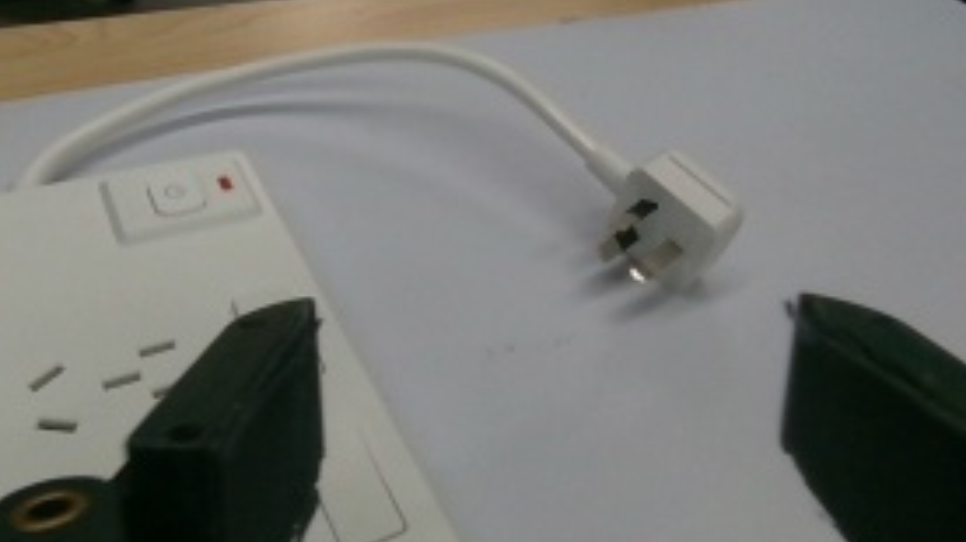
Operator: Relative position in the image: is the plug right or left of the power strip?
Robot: Right.
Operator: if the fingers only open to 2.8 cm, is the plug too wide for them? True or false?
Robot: True.
